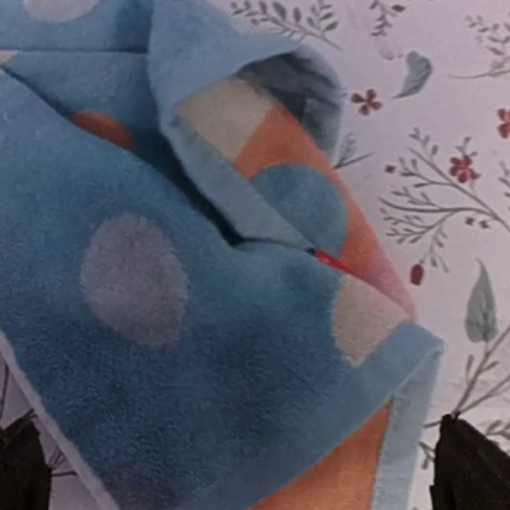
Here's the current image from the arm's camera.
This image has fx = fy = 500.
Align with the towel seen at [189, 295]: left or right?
Left.
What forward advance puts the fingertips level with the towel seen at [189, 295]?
2.5in.
